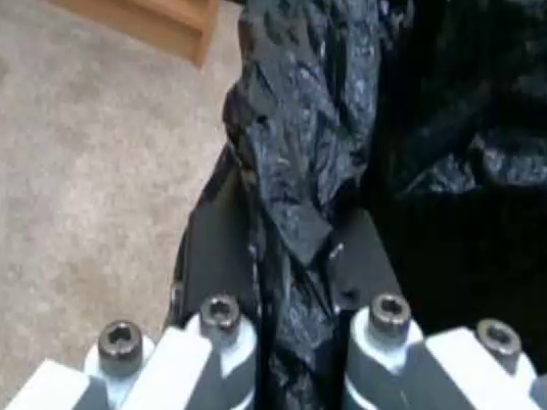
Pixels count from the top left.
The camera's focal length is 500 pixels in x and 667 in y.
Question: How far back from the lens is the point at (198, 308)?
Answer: 9.6 cm

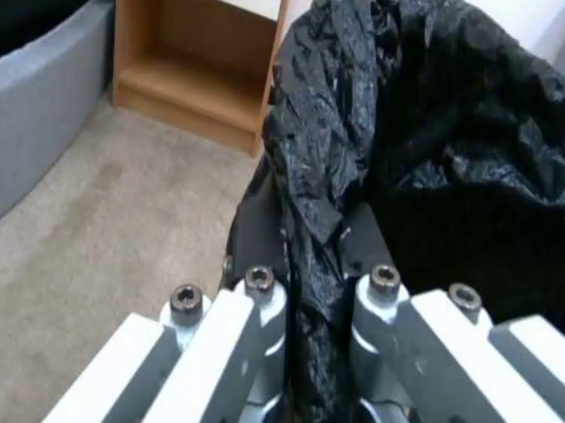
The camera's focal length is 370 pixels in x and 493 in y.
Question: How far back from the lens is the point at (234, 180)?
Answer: 89.1 cm

